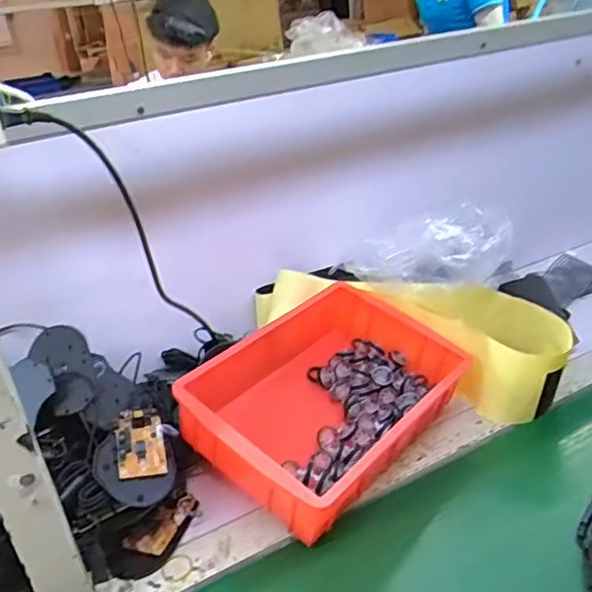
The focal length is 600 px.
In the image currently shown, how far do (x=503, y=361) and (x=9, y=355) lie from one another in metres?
0.547

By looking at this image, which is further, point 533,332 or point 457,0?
point 457,0

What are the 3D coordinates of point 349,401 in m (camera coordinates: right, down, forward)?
(0.062, 0.122, 0.702)

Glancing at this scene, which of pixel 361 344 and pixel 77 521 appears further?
pixel 361 344

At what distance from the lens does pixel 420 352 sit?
0.735 metres

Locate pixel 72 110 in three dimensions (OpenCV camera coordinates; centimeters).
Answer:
(-33.2, -27.6, 89.9)

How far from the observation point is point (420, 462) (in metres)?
0.657

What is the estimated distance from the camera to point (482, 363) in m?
0.691

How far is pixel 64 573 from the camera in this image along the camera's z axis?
492 millimetres

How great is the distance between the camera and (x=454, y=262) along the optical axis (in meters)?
0.711

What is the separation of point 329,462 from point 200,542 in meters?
0.150

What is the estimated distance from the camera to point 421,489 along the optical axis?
25.99 inches

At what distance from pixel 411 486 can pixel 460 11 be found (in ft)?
7.067

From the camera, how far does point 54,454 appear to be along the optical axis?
564 millimetres

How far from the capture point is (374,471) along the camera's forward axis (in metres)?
0.630

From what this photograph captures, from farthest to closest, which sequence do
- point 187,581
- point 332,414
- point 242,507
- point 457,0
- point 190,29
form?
point 457,0
point 190,29
point 332,414
point 242,507
point 187,581

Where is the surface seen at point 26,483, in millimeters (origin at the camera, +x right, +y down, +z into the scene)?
(-201, 140, 452)

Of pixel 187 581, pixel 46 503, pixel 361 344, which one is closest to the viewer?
pixel 46 503

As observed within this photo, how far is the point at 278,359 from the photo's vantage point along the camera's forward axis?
71.6cm

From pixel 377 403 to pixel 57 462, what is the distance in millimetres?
349

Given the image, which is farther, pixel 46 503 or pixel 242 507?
pixel 242 507

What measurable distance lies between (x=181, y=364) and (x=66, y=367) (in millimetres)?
165

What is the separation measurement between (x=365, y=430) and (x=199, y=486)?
0.628 feet
